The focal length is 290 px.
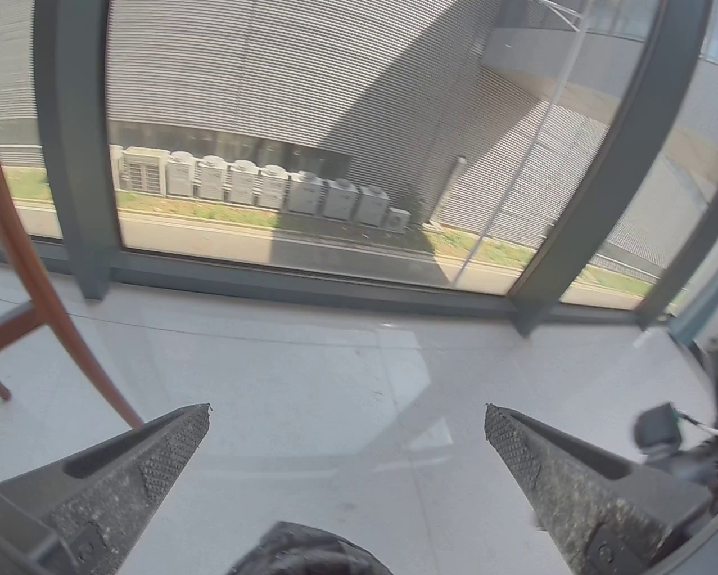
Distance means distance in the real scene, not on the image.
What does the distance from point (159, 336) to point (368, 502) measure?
0.61 m

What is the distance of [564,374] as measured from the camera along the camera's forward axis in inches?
40.00

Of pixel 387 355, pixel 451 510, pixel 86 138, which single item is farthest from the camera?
pixel 387 355

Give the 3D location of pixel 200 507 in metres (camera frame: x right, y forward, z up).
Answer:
(-0.279, 0.414, -0.407)

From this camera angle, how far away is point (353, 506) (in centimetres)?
52.2

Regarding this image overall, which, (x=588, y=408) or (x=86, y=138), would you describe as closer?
(x=86, y=138)

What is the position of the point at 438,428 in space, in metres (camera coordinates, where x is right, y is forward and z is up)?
(0.211, 0.720, -0.369)

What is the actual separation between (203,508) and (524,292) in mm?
1120

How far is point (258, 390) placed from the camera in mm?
629

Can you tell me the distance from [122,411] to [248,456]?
0.848ft

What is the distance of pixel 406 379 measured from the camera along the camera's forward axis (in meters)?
0.79

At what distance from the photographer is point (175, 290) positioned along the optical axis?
71.5 centimetres

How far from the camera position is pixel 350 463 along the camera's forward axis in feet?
1.93

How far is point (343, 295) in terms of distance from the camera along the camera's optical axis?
828 millimetres

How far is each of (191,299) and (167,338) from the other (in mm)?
137

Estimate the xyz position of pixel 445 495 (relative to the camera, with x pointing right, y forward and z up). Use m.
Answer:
(0.207, 0.596, -0.488)

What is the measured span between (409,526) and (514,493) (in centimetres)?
32.9

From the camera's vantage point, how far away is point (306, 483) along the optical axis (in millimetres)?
526

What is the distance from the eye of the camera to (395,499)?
0.56 metres

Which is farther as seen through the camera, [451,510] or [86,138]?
[451,510]

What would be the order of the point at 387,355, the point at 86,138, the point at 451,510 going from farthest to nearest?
the point at 387,355 → the point at 451,510 → the point at 86,138

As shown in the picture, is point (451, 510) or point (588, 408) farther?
point (588, 408)

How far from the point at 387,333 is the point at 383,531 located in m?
0.53
